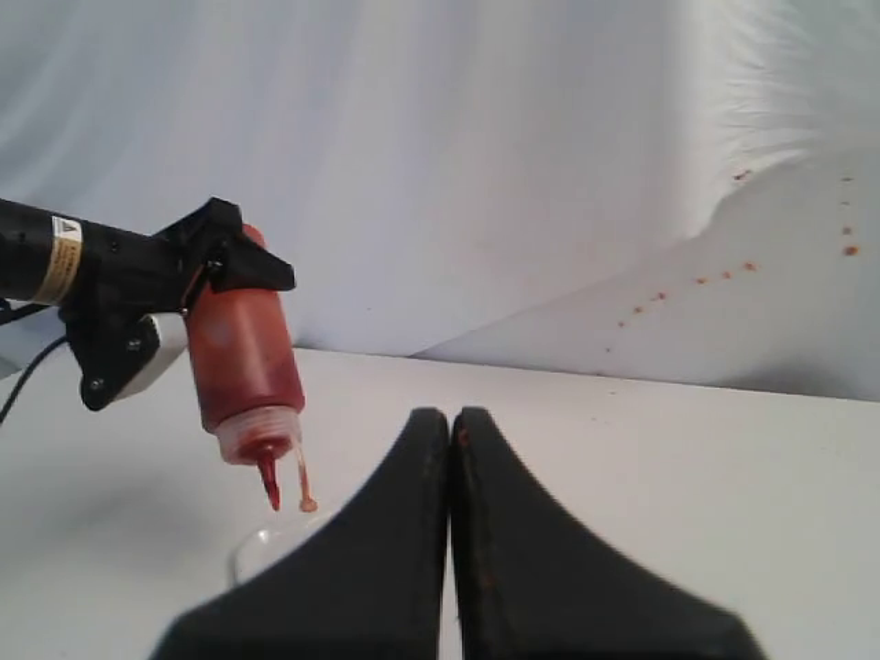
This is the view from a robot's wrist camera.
<question>The distance from the gripper fingertips to the bottle at pixel (245, 373) is what? Use inches. Number only.</question>
<answer>14.0</answer>
